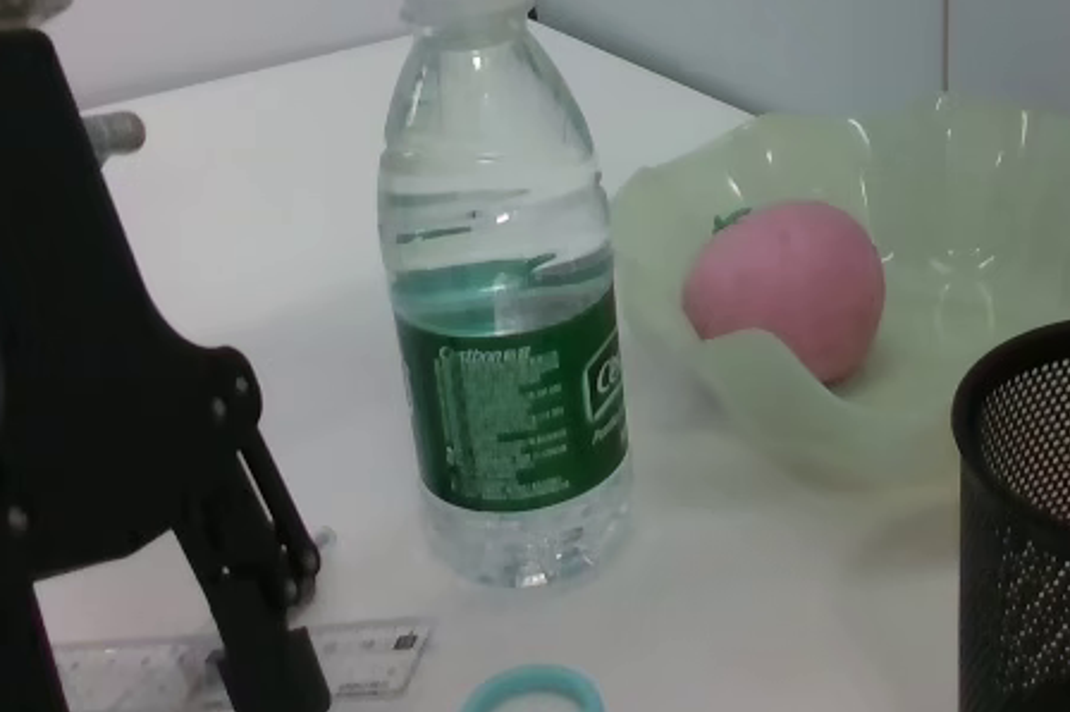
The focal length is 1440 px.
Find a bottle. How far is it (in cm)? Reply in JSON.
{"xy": [493, 199], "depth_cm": 35.7}
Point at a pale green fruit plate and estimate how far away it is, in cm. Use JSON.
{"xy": [1013, 221], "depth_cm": 53.9}
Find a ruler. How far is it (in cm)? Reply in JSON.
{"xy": [127, 686], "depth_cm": 37.0}
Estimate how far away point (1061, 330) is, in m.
0.303
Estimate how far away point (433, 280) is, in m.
0.362
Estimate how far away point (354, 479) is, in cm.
45.3
